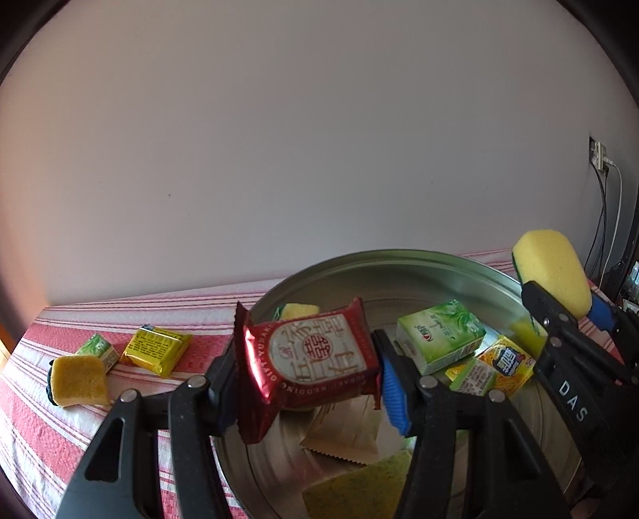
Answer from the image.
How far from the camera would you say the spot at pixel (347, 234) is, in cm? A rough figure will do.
about 32 cm

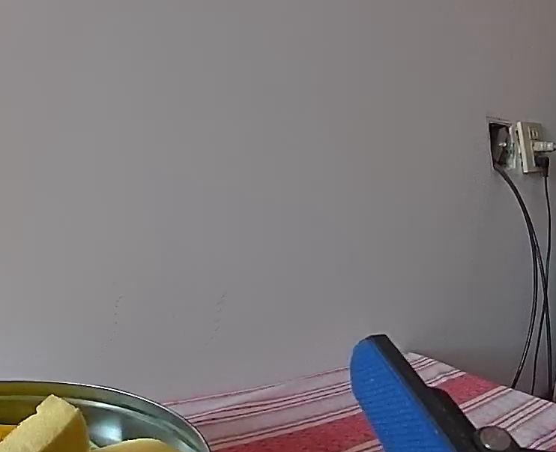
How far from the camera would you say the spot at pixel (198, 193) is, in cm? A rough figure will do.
about 45 cm

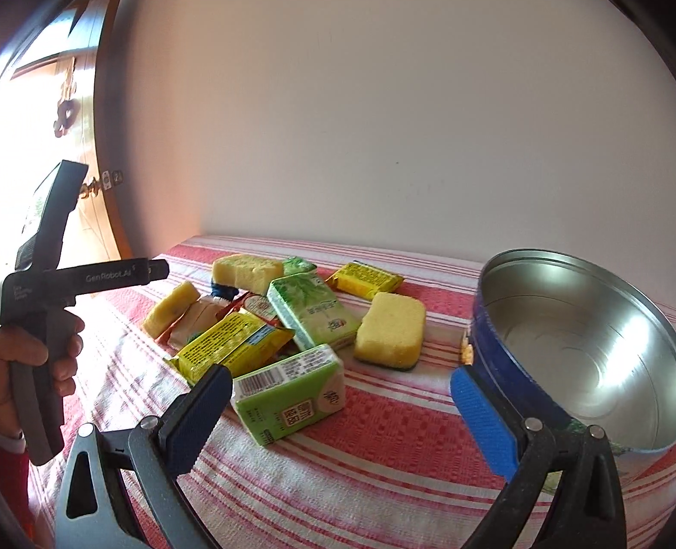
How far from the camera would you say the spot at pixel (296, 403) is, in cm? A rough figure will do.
about 14 cm

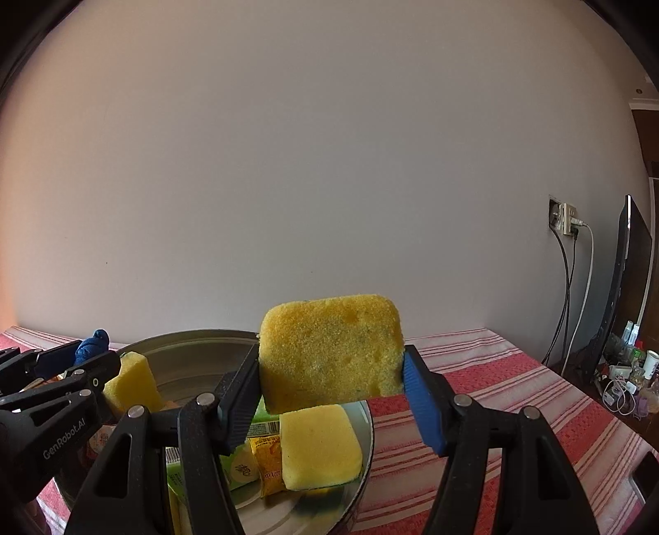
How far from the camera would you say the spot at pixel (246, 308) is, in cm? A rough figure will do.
about 36 cm

